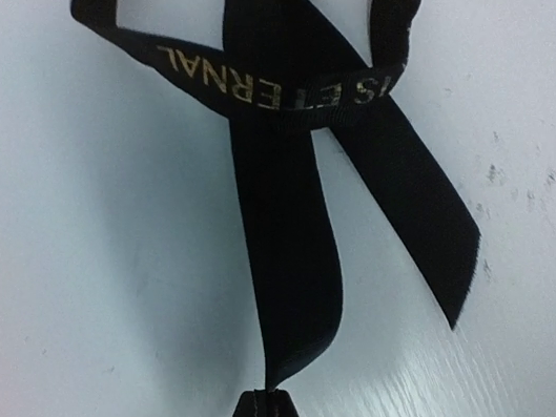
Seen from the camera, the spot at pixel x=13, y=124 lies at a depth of 14.1 centimetres.
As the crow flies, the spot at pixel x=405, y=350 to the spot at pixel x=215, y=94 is 11.0 centimetres.
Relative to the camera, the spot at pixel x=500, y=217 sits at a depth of 11.1 centimetres.
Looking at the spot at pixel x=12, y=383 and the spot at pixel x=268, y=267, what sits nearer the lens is the spot at pixel x=268, y=267.
